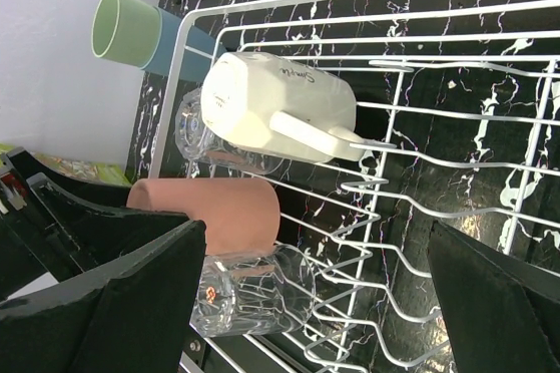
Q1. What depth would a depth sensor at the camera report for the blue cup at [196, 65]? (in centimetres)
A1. 50

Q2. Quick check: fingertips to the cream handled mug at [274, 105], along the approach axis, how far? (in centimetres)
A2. 14

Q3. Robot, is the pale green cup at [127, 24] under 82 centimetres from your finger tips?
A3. yes

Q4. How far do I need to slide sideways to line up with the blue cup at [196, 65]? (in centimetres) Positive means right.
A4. -15

